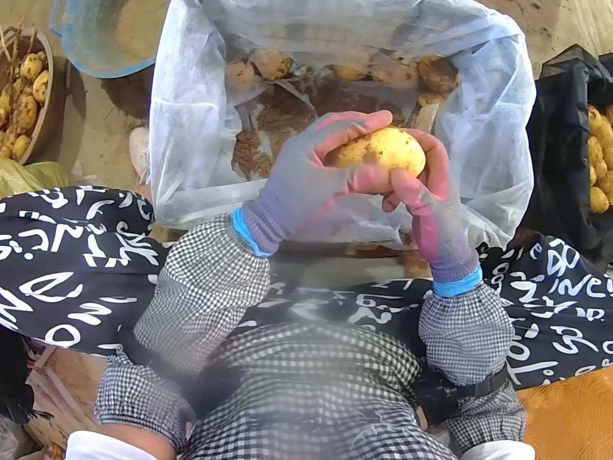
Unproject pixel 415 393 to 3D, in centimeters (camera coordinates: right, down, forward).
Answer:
(13.3, 20.9, 33.3)

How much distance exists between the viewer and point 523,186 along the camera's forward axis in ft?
1.167

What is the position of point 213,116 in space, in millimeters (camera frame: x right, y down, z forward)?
(-132, -156, 398)

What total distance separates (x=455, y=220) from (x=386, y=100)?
38.6cm

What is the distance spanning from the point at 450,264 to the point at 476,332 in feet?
0.272

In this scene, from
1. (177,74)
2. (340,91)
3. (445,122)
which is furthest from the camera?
(340,91)

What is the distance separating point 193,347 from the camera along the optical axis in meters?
0.265

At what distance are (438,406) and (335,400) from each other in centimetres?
14.4

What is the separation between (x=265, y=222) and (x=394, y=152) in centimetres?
12.9

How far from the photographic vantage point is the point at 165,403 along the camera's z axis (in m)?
0.229

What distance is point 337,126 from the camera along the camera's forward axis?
26.4cm

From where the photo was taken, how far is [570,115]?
1.261ft

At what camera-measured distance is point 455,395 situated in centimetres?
30.0

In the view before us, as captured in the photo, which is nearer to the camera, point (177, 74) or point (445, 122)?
point (177, 74)

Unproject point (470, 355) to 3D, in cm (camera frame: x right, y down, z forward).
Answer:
(17.7, 14.2, 28.6)

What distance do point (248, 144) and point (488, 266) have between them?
1.642ft

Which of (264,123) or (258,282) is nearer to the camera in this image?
(258,282)

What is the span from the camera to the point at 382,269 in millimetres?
488

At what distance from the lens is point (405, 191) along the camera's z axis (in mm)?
264

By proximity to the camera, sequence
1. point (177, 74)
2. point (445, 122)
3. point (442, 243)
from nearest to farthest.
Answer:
point (442, 243)
point (177, 74)
point (445, 122)

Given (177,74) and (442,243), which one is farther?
(177,74)

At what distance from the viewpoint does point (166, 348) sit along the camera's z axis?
0.259 metres

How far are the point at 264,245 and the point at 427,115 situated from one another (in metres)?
0.221
